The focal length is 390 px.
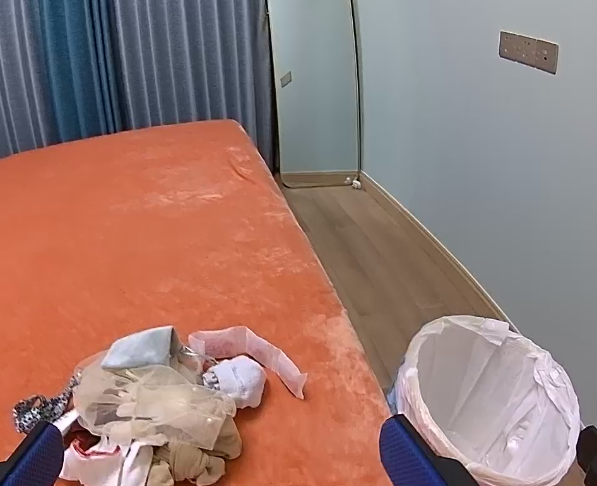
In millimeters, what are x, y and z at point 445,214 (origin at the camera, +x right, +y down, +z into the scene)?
(615, -133, 1542)

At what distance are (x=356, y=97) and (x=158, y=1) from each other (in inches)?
47.19

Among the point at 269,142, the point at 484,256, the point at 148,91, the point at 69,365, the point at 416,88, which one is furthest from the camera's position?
the point at 269,142

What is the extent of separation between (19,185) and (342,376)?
1.157 m

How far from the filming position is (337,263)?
1.541m

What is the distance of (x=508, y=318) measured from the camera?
118.8 cm

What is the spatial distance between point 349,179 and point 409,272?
3.054 ft

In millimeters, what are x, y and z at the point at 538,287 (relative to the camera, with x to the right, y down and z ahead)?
(765, 102, 1050)

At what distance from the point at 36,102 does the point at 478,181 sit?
209.4cm

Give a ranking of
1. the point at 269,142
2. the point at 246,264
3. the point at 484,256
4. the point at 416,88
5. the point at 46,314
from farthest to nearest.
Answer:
the point at 269,142
the point at 416,88
the point at 484,256
the point at 246,264
the point at 46,314

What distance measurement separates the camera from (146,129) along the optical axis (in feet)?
4.829

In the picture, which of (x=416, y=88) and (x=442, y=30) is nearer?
(x=442, y=30)

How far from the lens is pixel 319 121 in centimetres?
217.2

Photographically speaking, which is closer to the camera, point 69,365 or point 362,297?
point 69,365

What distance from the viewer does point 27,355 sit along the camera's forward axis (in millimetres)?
415

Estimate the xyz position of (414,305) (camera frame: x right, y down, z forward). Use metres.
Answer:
(0.422, 0.208, 1.340)

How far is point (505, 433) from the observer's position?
46.1 centimetres

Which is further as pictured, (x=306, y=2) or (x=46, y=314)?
(x=306, y=2)

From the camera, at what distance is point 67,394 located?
36.5 cm

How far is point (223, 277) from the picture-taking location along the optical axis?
586mm

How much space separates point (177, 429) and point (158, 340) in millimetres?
96

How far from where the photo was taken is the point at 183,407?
0.989ft

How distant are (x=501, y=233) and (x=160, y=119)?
1.692 m
